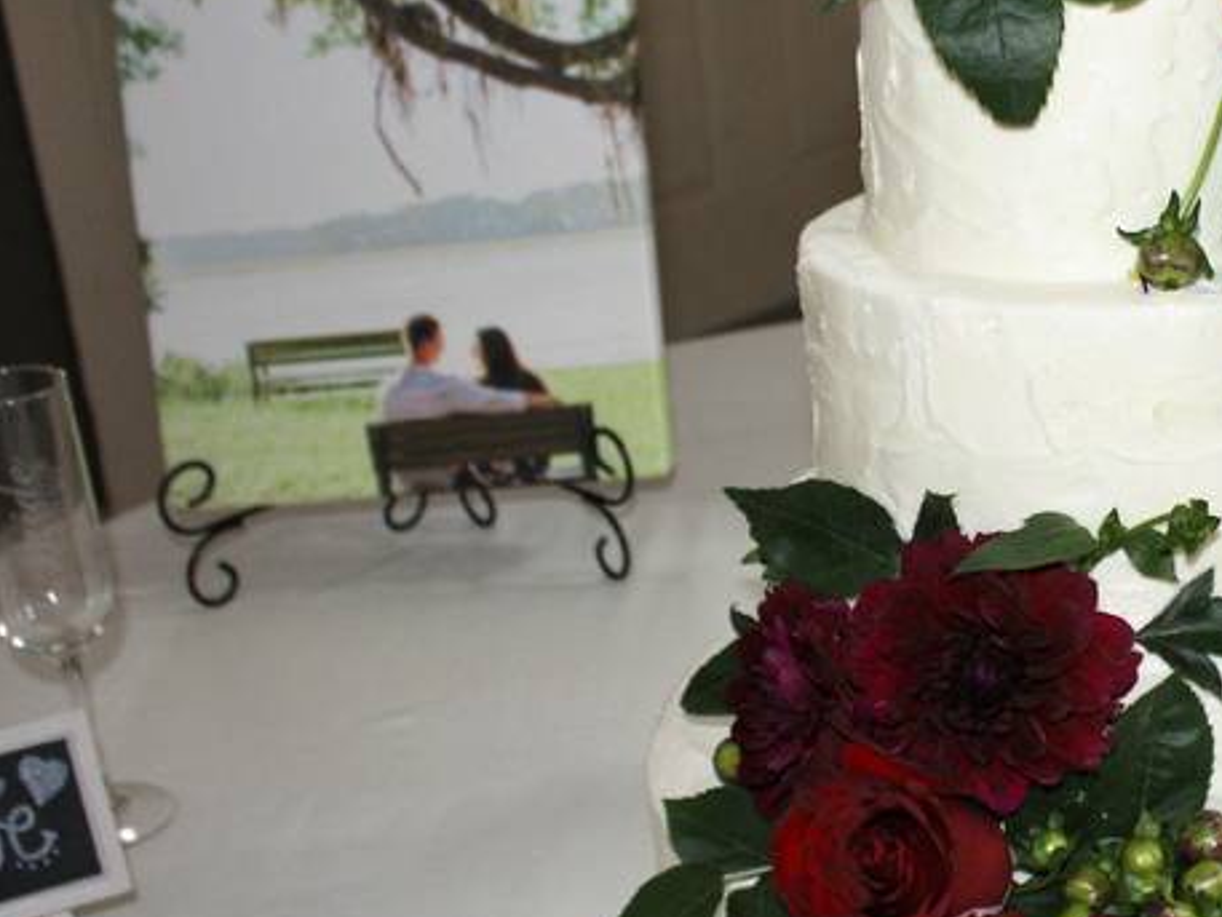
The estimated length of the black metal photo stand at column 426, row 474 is 0.7 feet.
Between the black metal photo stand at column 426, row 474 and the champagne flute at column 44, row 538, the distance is 0.9 feet.
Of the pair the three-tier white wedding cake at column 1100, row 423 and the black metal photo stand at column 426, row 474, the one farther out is the black metal photo stand.
